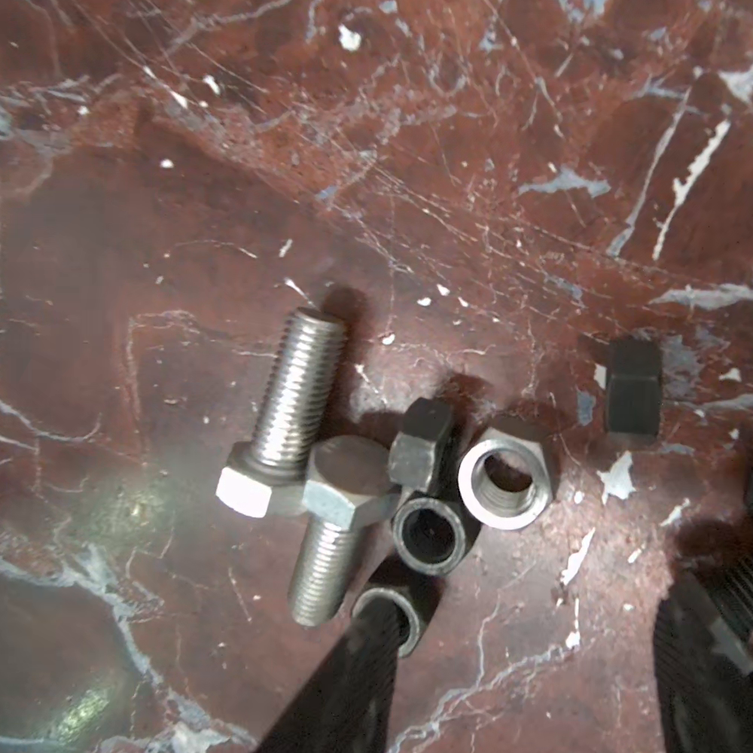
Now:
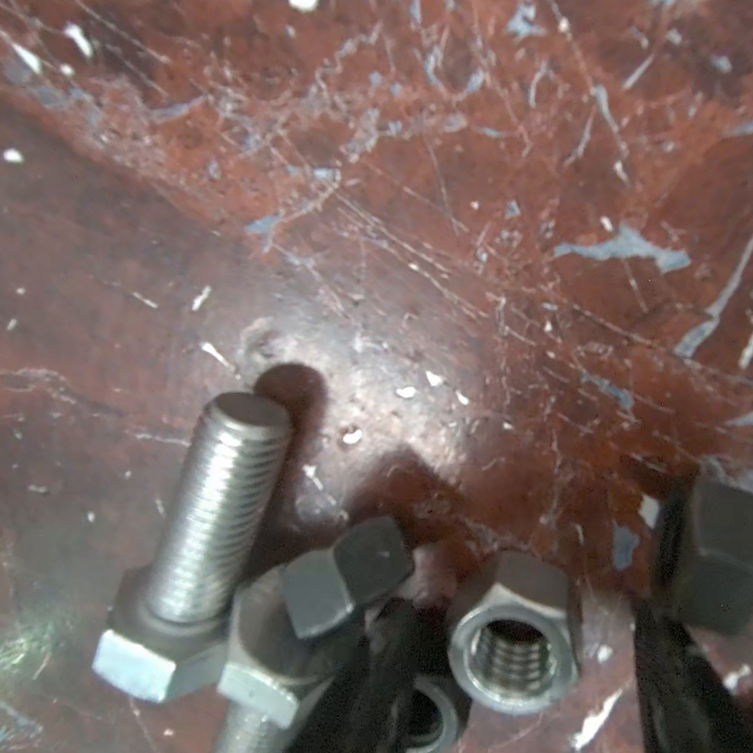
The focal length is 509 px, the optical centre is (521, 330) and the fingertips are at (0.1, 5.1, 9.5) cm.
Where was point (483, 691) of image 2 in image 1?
[486, 513]
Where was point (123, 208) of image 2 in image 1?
[236, 191]
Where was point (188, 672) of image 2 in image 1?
[280, 499]
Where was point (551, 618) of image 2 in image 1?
[529, 448]
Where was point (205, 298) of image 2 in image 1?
[288, 247]
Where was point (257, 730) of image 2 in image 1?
[328, 535]
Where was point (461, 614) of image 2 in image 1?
[466, 452]
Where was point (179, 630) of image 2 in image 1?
[273, 471]
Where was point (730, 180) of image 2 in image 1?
[630, 129]
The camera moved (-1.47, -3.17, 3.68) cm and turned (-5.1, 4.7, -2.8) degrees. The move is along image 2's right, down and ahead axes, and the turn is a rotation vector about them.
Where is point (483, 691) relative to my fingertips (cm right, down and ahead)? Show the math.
In image 1: (486, 513)
Lens distortion: small
With the camera's turn undone = (486, 513) rotated by (5.1, -4.7, 2.8) degrees = (438, 462)
Parallax in y = 462 - 691 = -229 px
Pixels from centre = 462 - 330 = 132 px
Depth = (focal length * move down - pixels from centre * move ahead) / parallax = (509 * (-3.17) - 132 * 3.68) / (-229) = (-1613.53 - 485.76) / (-229) = -2099.29 / (-229) = 9.2 cm
Right of the camera: about -0.7 cm
Down from the camera: about 6.1 cm
From the fingertips = (right, down, depth) - fingertips = (-0.7, 6.1, 9.2) - (0.1, 5.1, 9.5) = (-0.8, 1.0, -0.3) cm
Between the fingers? yes
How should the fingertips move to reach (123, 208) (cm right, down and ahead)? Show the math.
In image 1: (236, 191)
Lens distortion: small
With the camera's turn undone = (236, 191) rotated by (5.1, -4.7, 2.8) degrees = (177, 116)
Parallax in y = 116 - 208 = -92 px
Pixels from centre = 116 - 330 = -214 px
Depth = (focal length * move down - pixels from centre * move ahead) / parallax = (509 * (-3.17) - (-214) * 3.68) / (-92) = (-1613.53 - (-787.52)) / (-92) = -826.01 / (-92) = 9.0 cm
Right of the camera = (x - centre x) * depth / focal length = (123 - 521) * 9.0 / 509 = -7.0 cm
Down from the camera = (y - centre y) * depth / focal length = (208 - 330) * 9.0 / 509 = -2.2 cm
From the fingertips = (right, down, depth) - fingertips = (-7.0, -2.2, 9.0) - (0.1, 5.1, 9.5) = (-7.1, -7.3, -0.5) cm
Between the fingers? no
